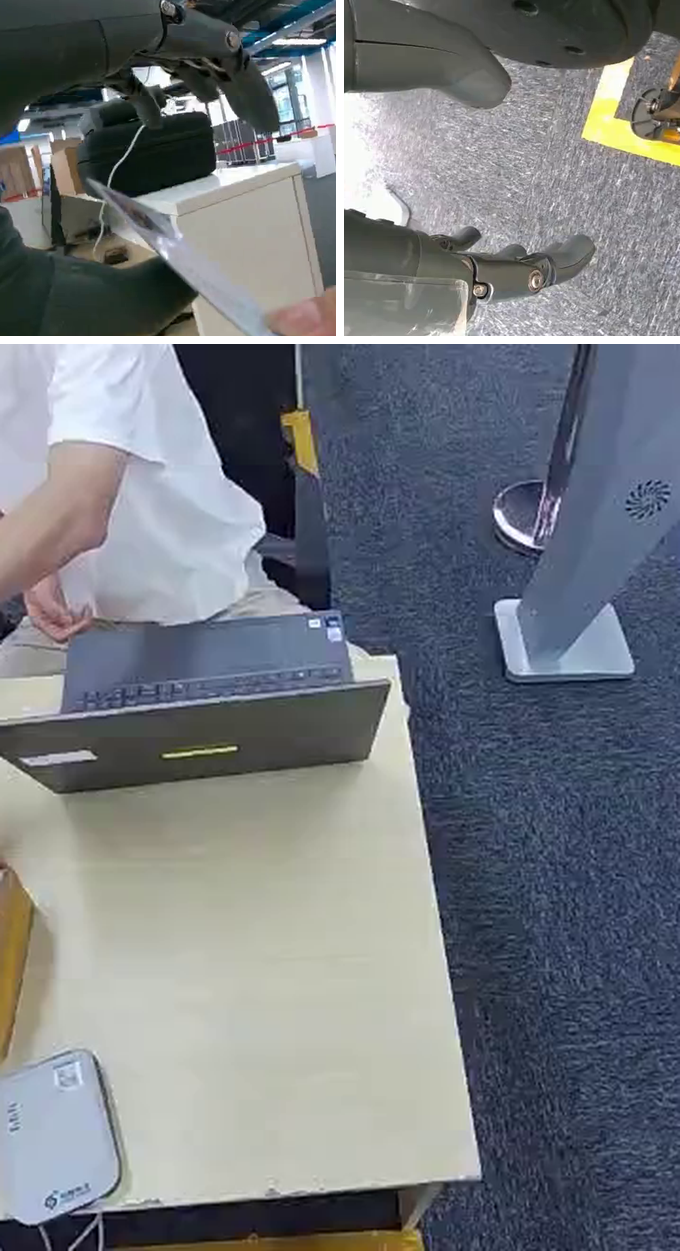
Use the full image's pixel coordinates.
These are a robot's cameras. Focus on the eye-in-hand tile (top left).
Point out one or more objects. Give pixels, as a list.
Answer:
- card (184, 259)

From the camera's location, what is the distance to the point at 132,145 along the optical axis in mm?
508

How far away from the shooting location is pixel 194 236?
1.236 feet

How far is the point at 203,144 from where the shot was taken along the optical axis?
553mm

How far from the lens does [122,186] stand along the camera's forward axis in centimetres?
50.9

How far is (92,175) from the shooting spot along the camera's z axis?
1.645ft

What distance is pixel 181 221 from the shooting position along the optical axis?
0.370 metres

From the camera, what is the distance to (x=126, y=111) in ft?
1.784
